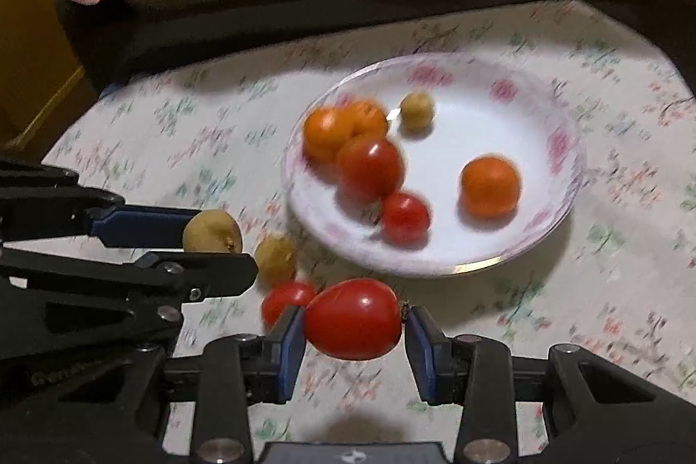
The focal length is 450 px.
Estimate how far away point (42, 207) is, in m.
0.144
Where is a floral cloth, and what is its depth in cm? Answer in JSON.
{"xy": [653, 276], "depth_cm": 22.0}
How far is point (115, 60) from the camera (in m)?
0.446
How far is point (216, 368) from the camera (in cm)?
8.3
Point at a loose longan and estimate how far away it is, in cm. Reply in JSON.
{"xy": [274, 258], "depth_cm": 25.4}
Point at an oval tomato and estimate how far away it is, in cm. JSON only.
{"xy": [352, 318], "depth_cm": 13.5}
